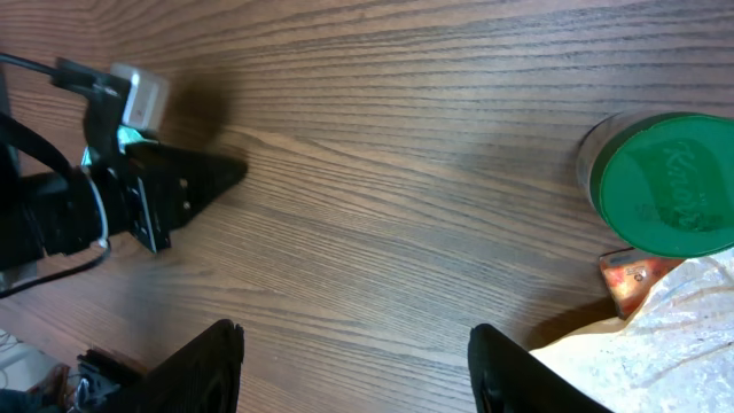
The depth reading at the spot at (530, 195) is 267 millimetres.
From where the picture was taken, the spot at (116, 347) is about 524 millimetres away.
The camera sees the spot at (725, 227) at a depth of 162 millimetres.
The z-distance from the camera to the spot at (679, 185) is 164 millimetres.
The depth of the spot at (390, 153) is 300 millimetres.
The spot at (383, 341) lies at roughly 346 millimetres from the camera.
